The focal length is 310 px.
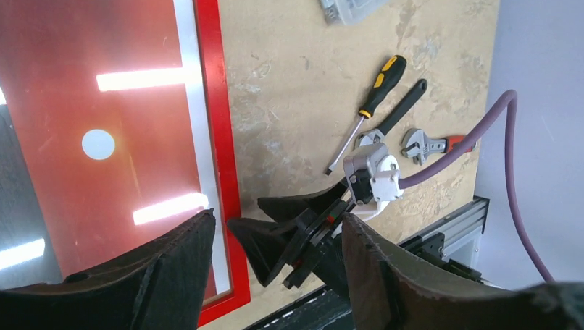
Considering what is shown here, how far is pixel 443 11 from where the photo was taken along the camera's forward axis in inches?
19.83

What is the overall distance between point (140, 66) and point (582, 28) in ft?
2.427

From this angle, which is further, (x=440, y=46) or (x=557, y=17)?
(x=557, y=17)

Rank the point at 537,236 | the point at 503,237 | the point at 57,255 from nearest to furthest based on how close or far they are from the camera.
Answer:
the point at 57,255 → the point at 537,236 → the point at 503,237

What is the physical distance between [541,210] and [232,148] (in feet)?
2.330

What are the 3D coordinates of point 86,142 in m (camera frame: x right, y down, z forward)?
(-0.175, -0.019, 0.265)

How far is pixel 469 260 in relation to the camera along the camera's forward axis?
796 millimetres

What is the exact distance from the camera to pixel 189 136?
316 mm

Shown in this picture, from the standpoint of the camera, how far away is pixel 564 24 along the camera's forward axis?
1.893 ft

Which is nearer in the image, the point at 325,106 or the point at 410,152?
the point at 325,106

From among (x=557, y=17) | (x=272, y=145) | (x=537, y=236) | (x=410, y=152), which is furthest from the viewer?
(x=537, y=236)

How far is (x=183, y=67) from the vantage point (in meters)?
0.297

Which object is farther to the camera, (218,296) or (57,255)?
(218,296)

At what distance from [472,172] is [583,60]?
0.918ft

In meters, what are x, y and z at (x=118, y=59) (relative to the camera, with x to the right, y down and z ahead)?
(-0.149, -0.091, 0.267)

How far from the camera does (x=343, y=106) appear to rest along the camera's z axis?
16.77 inches

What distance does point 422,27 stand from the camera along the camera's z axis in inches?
19.00

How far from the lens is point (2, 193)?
23.8 centimetres

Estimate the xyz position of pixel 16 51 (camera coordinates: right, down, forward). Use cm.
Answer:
(-20.3, -8.4, 23.0)

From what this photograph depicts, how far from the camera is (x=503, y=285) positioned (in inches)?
30.61

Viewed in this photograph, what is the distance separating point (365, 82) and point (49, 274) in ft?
1.363

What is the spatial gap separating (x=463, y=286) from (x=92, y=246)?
1.040ft

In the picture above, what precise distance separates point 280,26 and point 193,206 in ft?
0.721
